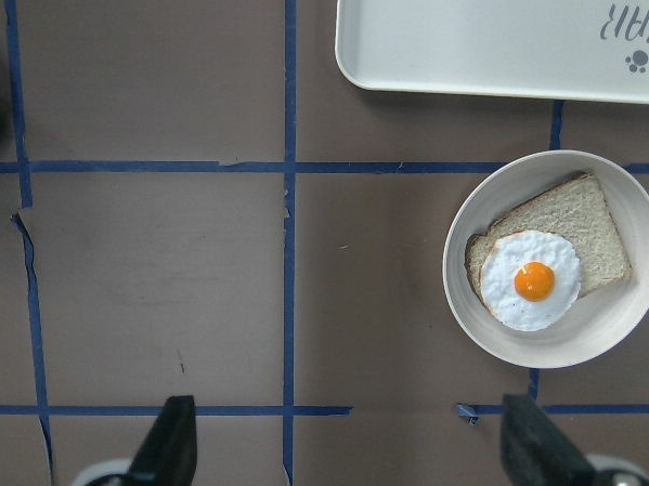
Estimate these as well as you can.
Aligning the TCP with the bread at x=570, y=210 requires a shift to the right.
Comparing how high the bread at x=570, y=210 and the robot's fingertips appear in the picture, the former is higher.
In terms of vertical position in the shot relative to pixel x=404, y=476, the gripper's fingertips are further up.
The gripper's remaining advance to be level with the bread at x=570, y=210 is 12 inches.
